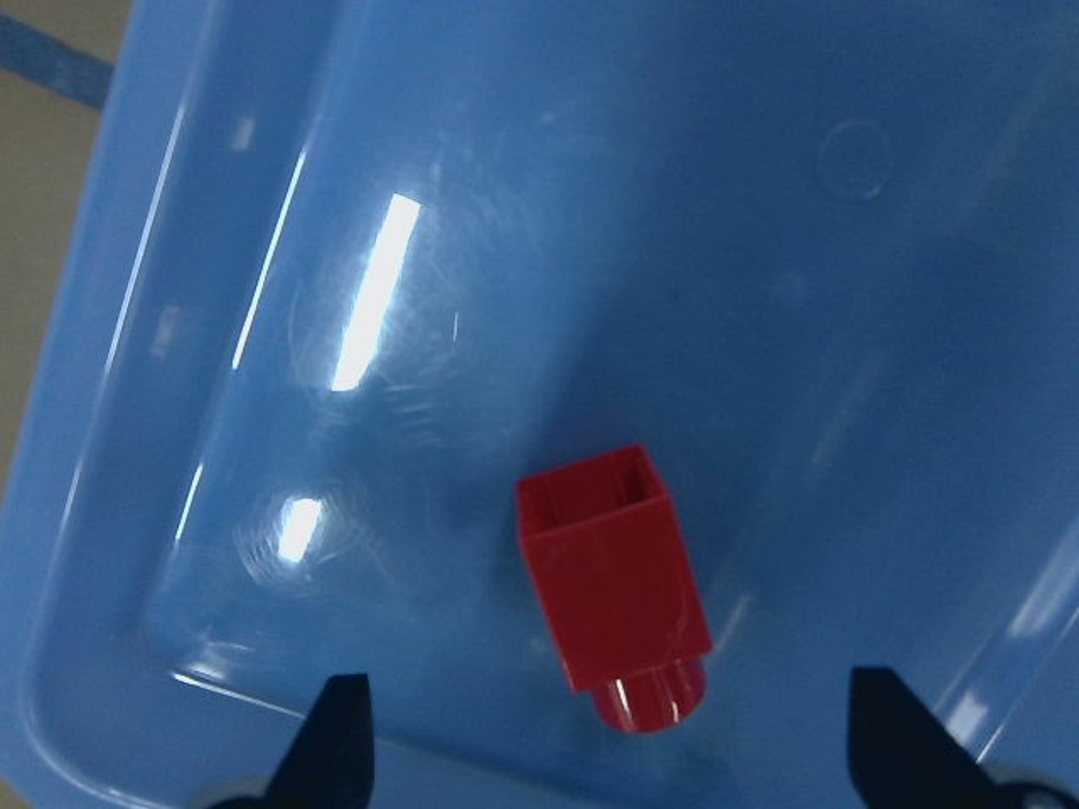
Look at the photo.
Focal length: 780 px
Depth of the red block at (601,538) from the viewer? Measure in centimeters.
15.4
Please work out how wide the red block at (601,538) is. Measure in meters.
0.030
